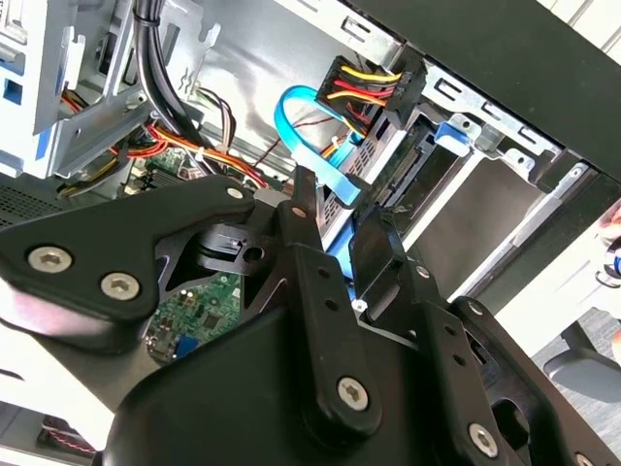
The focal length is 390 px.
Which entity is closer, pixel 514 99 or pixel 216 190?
pixel 216 190

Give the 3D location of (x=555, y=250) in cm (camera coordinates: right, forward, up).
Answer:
(12.9, 19.9, -1.0)

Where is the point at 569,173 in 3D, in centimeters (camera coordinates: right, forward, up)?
(12.6, 18.5, 2.8)

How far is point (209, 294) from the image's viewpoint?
0.421 meters

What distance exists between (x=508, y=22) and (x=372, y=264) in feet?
0.355

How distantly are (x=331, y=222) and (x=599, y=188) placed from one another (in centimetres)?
13.6

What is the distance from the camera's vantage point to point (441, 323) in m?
0.095

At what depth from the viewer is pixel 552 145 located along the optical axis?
175 mm

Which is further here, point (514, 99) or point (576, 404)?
point (576, 404)

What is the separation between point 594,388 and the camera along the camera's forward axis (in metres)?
0.681

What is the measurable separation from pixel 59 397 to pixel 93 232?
2.9cm

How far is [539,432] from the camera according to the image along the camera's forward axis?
87 mm

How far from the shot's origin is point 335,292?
0.085 meters

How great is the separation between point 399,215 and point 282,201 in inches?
4.36

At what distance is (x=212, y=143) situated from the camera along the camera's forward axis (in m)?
0.345

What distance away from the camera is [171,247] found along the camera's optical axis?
0.287ft

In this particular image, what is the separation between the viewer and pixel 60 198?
340 mm

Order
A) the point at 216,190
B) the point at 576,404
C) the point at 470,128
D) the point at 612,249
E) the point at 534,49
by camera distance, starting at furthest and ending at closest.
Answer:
the point at 576,404 > the point at 612,249 > the point at 470,128 > the point at 534,49 > the point at 216,190

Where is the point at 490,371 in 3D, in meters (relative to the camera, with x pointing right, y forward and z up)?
(0.049, 0.104, -0.038)

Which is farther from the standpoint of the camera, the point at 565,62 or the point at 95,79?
the point at 95,79

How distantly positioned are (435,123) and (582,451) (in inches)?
5.68

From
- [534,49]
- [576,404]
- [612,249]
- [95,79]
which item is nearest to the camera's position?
[534,49]

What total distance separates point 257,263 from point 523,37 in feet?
0.447
